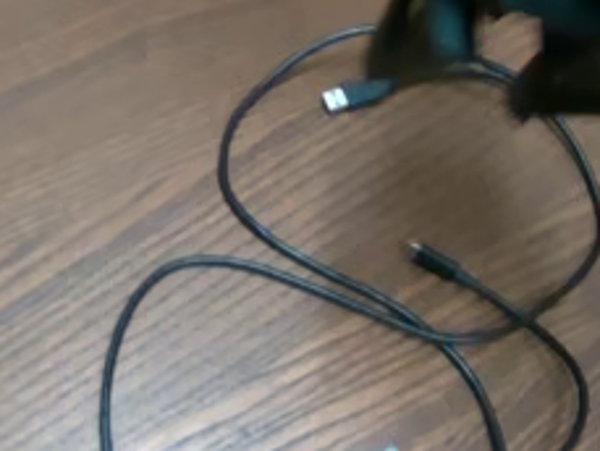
Q: Depth of point (37, 163) from the viewer in inches?
A: Approximately 17.8 inches.
Q: So how far away from us is point (221, 357) in this picture in inches?
A: Approximately 16.2 inches.
Q: How much distance separates the camera from point (11, 145) in inches?
A: Approximately 17.9 inches.
Q: Quick one: depth of point (580, 200) in inches?
A: Approximately 19.5 inches.
Q: Estimate the distance from the camera to point (475, 87). Use inches.
A: Approximately 20.8 inches.
